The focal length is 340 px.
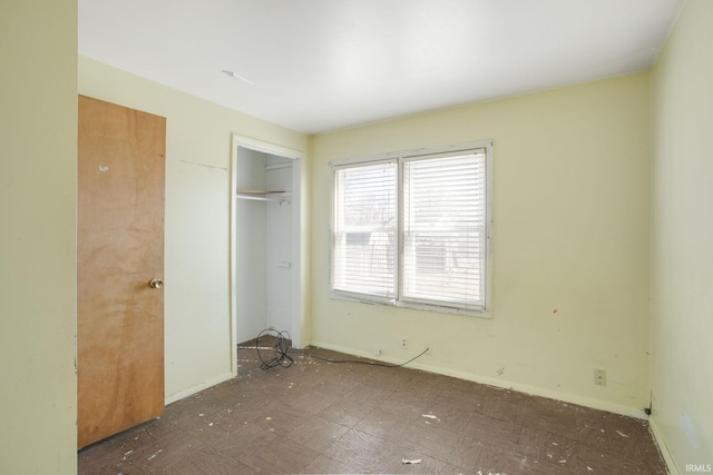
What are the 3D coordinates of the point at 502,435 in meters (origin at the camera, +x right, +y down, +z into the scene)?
(0.96, 1.30, 2.24)

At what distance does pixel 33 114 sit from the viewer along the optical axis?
33.6 inches

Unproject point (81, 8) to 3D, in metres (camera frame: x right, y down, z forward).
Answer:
(-1.38, -1.15, 1.72)

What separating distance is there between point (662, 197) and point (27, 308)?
3.04m

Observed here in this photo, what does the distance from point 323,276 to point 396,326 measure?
1022 mm

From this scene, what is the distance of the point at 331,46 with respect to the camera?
208 cm

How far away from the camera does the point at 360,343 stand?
12.1 feet

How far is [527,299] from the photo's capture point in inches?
110

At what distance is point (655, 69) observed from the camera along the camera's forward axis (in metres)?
2.28

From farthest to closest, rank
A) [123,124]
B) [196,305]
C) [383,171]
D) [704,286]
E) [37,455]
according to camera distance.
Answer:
1. [383,171]
2. [196,305]
3. [123,124]
4. [704,286]
5. [37,455]

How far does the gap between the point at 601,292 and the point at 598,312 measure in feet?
0.49

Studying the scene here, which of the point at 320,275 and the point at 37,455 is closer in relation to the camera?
the point at 37,455

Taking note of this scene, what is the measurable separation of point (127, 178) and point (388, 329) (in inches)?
102

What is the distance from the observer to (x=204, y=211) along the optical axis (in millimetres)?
2930

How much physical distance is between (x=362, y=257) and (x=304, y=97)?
169 centimetres

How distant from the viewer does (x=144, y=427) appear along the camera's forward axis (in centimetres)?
235

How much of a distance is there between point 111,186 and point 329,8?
5.60 ft

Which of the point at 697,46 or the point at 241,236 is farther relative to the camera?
the point at 241,236

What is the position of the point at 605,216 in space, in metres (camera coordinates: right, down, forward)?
(1.83, -0.16, 2.51)

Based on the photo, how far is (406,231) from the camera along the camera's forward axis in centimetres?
338

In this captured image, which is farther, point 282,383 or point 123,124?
point 282,383

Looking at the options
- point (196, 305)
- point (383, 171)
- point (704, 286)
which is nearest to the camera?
point (704, 286)

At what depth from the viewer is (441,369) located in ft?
10.5
